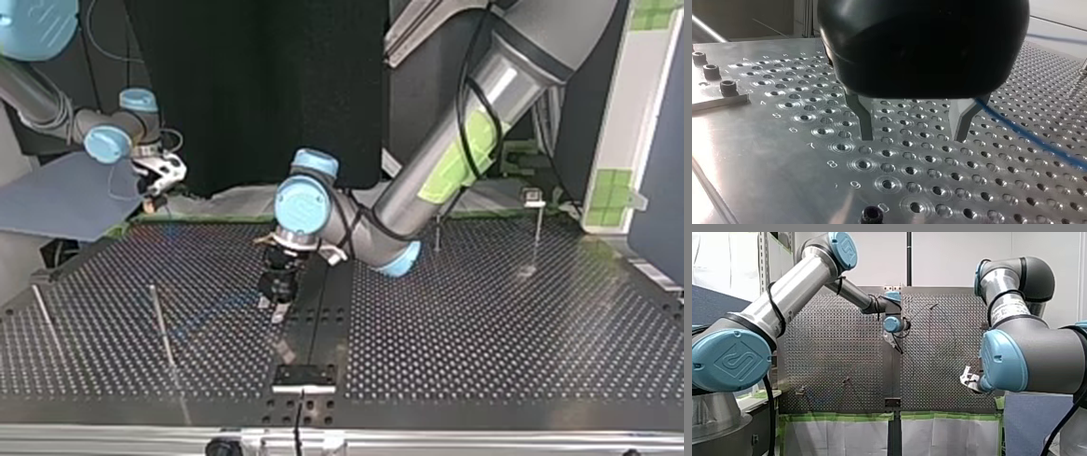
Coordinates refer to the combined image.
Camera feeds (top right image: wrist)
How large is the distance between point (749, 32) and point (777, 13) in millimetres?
291

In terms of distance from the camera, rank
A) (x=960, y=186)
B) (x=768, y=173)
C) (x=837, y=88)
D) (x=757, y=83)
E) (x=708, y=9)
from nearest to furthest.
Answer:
(x=768, y=173)
(x=960, y=186)
(x=757, y=83)
(x=837, y=88)
(x=708, y=9)

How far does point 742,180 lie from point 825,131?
0.061 m

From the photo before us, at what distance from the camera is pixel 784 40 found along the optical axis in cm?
32.8

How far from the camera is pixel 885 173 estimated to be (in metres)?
0.161

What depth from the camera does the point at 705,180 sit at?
13.1 centimetres

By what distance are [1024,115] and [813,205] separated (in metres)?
0.222

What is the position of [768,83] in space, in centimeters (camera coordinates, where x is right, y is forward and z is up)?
(-10.0, 22.7, 3.0)

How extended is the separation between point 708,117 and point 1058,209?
215 mm

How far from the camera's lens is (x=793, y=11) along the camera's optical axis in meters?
2.492

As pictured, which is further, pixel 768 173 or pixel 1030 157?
pixel 1030 157

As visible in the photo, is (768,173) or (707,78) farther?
(707,78)

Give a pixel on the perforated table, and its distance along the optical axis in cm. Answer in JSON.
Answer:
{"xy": [762, 154], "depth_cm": 15.5}

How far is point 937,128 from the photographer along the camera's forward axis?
22.4 centimetres

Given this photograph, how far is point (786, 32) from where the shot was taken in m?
2.536

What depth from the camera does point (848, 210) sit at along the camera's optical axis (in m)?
0.133

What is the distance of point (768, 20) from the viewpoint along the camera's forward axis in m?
2.386

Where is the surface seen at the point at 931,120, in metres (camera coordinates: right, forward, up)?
(0.031, 0.227, 0.000)
